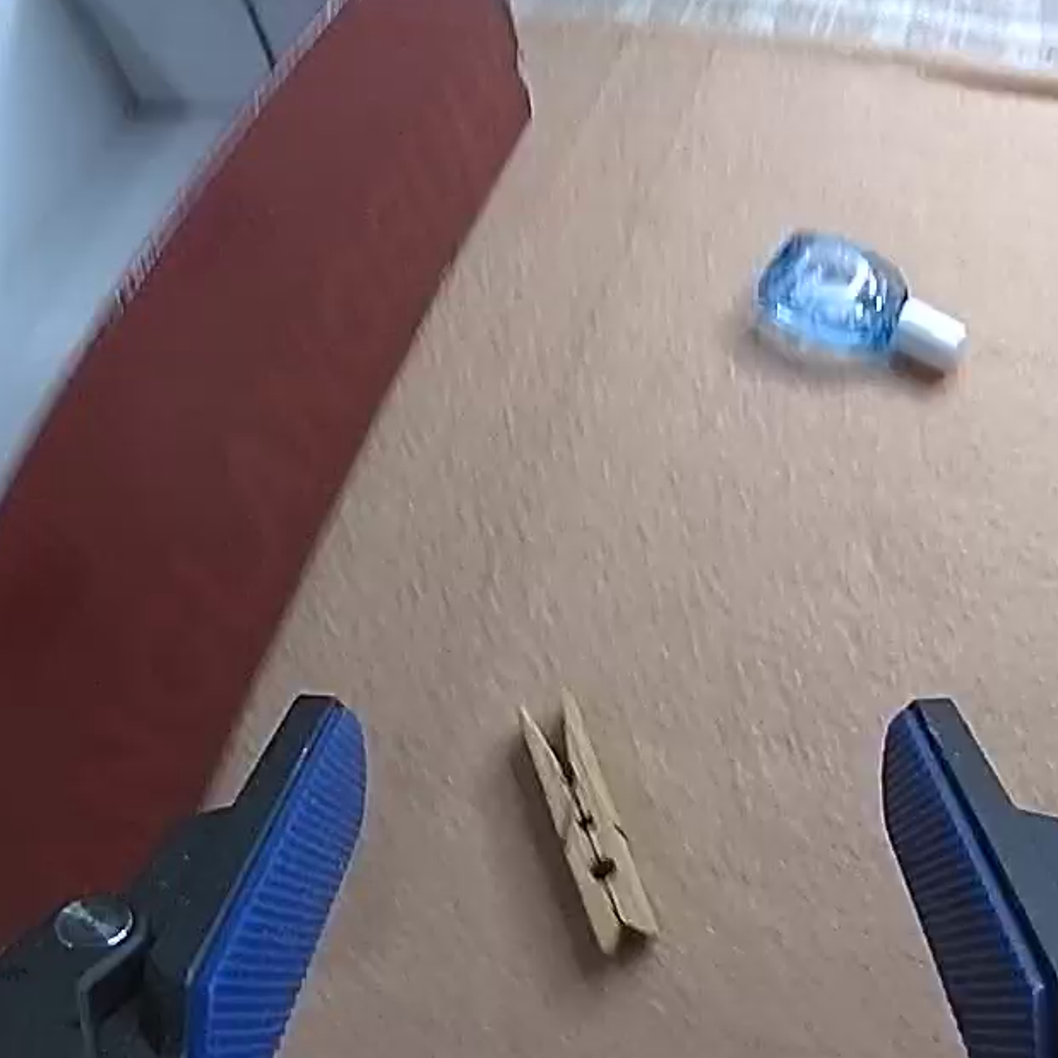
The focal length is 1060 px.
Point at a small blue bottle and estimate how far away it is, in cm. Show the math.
Location: (829, 295)
Edge pixels: (758, 288), (938, 310)
Size in pixels = √((938 - 758)² + (310 - 288)²) = 181 px
True size ≈ 4.9 cm
Depth = focal length × true size / size in pixels = 1060 × 4.9 / 181 = 28.7 cm
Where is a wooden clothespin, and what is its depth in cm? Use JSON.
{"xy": [600, 858], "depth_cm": 21.3}
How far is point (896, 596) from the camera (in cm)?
24.3
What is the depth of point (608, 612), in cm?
25.3
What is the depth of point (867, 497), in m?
0.258
